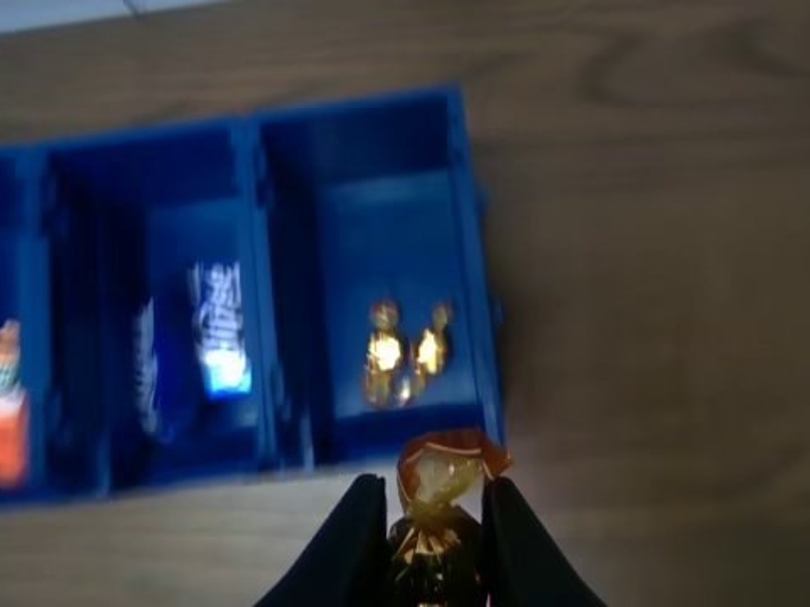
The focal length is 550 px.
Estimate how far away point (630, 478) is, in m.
0.29
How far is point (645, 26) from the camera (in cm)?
33.5
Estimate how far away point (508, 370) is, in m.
0.30
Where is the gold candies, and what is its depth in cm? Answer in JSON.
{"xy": [382, 353], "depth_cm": 29.7}
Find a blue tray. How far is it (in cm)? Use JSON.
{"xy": [394, 220], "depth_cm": 31.5}
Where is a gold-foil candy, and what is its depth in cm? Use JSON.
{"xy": [448, 459], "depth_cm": 8.7}
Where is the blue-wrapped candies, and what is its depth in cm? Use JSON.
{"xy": [215, 329], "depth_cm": 30.0}
